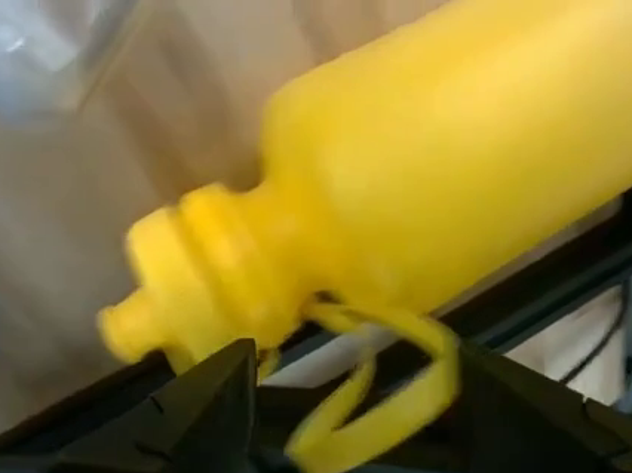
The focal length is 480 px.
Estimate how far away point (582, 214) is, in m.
0.14
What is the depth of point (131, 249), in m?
0.12
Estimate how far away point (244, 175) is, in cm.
15.8
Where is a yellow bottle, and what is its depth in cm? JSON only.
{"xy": [460, 135], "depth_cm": 11.1}
